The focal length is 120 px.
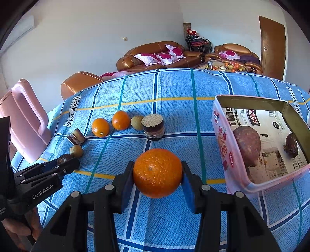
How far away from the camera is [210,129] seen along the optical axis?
18.1cm

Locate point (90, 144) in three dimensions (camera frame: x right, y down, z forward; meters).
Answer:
(-0.129, 0.022, 0.206)

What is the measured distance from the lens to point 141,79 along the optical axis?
0.248 metres

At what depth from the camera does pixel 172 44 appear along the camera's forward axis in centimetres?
245.2

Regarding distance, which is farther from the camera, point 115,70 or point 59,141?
point 115,70

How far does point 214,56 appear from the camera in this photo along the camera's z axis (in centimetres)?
229.5

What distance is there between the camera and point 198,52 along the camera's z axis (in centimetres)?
257.4

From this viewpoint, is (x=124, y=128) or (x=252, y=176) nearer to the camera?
(x=252, y=176)

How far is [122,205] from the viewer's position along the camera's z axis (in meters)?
0.067

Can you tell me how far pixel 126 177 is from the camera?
0.293ft

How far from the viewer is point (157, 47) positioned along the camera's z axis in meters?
2.218

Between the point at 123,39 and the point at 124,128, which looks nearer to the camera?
the point at 124,128

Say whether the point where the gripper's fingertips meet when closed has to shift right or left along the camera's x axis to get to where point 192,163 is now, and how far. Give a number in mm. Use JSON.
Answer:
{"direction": "right", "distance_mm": 45}

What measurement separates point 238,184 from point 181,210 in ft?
0.206

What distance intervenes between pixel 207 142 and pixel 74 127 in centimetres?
29.3

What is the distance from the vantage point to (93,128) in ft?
0.657

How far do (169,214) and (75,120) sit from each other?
29.1cm

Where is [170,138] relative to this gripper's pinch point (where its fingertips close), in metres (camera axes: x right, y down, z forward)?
(0.021, -0.029, 0.054)

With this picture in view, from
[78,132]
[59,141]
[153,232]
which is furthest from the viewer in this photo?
[59,141]

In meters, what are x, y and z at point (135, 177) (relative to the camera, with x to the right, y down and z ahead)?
(-0.018, 0.038, 0.097)

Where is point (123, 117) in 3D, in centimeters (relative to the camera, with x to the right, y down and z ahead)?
(-5.7, -2.9, 20.5)

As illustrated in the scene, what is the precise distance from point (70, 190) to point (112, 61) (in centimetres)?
247.8

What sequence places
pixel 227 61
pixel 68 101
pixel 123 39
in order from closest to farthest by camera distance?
pixel 68 101, pixel 123 39, pixel 227 61

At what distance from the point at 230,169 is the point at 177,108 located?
0.484 feet

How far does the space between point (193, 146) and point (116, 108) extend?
0.575ft

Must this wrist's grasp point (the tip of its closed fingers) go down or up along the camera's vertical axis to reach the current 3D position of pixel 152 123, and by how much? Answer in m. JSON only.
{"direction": "up", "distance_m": 0.050}

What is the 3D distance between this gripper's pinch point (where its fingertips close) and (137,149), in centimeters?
5.7
